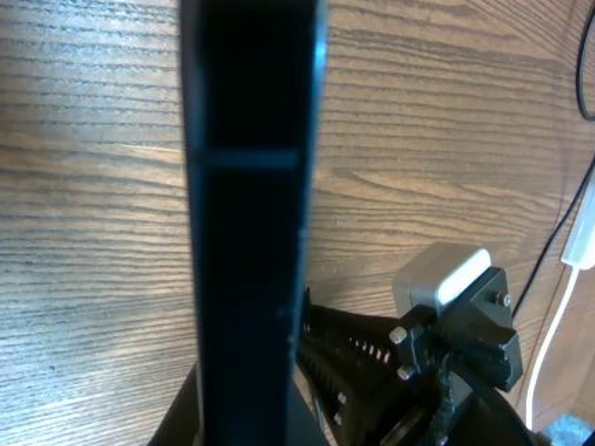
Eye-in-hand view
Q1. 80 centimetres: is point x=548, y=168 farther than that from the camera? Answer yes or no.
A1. No.

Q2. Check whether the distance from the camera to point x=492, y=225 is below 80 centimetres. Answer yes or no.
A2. Yes.

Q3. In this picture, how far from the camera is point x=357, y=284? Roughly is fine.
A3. About 33 centimetres.

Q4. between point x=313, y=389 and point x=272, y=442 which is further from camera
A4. Point x=313, y=389.

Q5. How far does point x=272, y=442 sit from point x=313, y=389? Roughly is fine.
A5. About 22 centimetres.

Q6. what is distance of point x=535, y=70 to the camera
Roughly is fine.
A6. About 40 centimetres.

